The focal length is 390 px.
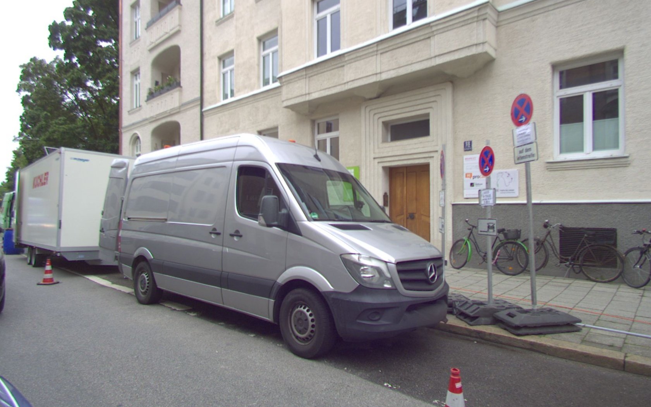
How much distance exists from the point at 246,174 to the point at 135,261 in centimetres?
314

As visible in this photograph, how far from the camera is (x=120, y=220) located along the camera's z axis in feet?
23.7

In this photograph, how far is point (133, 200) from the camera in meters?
6.73

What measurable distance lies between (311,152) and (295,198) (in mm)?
1164

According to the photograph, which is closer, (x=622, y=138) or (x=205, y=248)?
(x=205, y=248)

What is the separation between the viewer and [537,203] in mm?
8250

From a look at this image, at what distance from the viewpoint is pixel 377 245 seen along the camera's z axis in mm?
3723

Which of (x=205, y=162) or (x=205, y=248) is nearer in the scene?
(x=205, y=248)

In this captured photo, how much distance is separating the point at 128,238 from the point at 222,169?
285 cm

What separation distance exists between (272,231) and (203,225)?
4.36ft

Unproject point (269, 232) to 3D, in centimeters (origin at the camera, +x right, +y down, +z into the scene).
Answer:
(-64, 32, 430)

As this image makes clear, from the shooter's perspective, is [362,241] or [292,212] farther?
[292,212]

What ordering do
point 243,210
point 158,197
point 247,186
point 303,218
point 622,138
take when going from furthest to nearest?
point 622,138, point 158,197, point 247,186, point 243,210, point 303,218

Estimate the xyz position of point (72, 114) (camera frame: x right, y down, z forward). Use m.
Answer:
(-23.27, -7.95, 34.93)

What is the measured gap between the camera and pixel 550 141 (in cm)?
822

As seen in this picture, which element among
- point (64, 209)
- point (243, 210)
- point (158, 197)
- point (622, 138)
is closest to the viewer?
point (243, 210)

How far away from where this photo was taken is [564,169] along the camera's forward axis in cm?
805

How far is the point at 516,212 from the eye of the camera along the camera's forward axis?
8.64m

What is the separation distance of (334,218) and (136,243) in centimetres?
408

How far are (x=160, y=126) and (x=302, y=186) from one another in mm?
19046

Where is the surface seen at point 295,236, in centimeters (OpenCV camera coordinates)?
(-32, 34, 406)

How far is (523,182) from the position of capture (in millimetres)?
8570

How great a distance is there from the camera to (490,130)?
9019mm
